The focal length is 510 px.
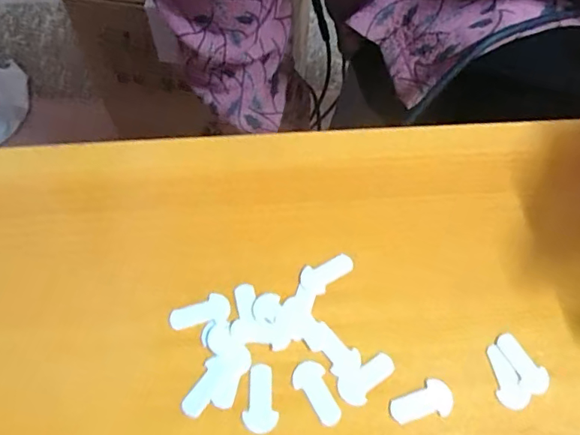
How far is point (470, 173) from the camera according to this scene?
6.72 inches

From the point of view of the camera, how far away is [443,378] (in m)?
0.136

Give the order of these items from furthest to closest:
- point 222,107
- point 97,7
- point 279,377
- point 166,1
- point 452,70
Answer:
point 97,7 > point 222,107 > point 166,1 > point 452,70 > point 279,377

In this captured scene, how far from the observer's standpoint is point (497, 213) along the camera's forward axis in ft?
0.535

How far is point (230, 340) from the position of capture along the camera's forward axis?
0.457 ft

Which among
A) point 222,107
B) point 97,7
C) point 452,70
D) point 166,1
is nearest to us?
point 452,70

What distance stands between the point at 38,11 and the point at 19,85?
0.738 feet

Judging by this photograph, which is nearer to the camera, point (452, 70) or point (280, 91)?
point (452, 70)

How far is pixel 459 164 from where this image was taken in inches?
6.80

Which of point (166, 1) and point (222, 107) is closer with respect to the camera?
point (166, 1)

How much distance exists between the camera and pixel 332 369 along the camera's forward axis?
0.136 meters

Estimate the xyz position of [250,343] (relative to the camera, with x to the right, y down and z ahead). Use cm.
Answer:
(-1.1, 3.4, 13.9)

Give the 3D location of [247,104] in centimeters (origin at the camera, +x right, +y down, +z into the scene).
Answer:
(-3.3, -8.6, 38.9)

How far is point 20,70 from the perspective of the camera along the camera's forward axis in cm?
85.8

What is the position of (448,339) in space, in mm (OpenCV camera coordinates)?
(44, 34, 142)

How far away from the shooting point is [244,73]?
372 millimetres

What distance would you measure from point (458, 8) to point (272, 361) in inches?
9.69

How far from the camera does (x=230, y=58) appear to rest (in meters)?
0.335

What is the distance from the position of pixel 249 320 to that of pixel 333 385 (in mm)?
29

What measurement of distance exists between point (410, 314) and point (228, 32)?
25.1 centimetres

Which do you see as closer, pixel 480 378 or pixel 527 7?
pixel 480 378

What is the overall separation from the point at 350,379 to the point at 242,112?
0.290 m
